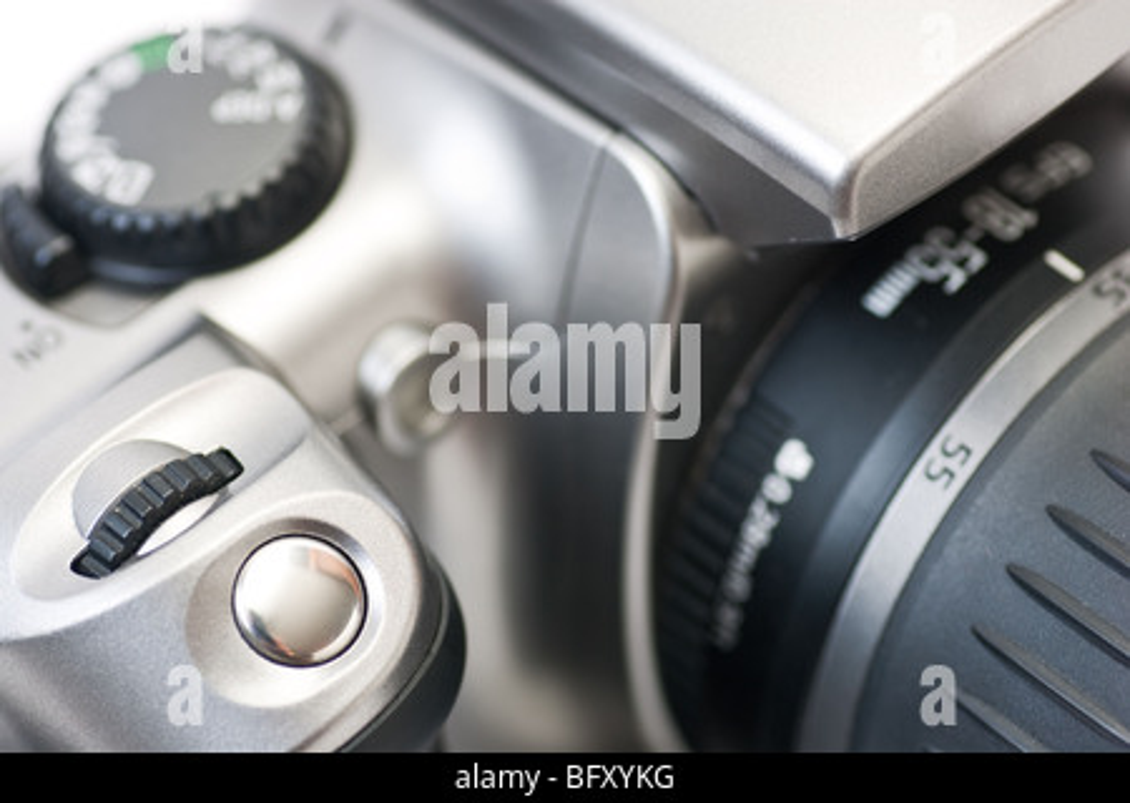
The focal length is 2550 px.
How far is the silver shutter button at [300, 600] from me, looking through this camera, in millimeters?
about 170 millimeters
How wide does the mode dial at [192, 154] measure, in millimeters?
about 23 millimeters
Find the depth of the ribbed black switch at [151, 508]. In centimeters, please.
about 16.8 centimeters
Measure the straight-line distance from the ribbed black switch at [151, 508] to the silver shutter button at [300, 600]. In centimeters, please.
about 1.2 centimeters
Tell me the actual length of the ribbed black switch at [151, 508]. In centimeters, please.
about 1.3 centimeters
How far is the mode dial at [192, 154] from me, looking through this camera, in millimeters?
about 186 millimeters
